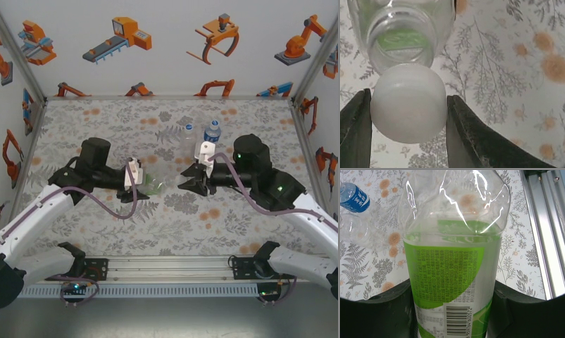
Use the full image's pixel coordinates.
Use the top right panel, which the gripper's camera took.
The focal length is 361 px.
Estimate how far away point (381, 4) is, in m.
0.177
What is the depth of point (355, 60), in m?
0.466
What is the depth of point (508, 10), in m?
0.523
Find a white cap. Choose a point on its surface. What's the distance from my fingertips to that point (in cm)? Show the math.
Where the fingertips would meet: at (410, 102), depth ≈ 14.9 cm
White cap: at (409, 103), depth ≈ 14.1 cm
Forward = object depth − fingertip depth = 14.1 − 14.9 = -0.8 cm
Right of the fingertips ≈ -0.1 cm
Down from the fingertips ≈ -0.1 cm
Distance = √(forward² + right² + down²) = √((-0.8)² + (-0.1)² + (-0.1)²) = 0.8 cm
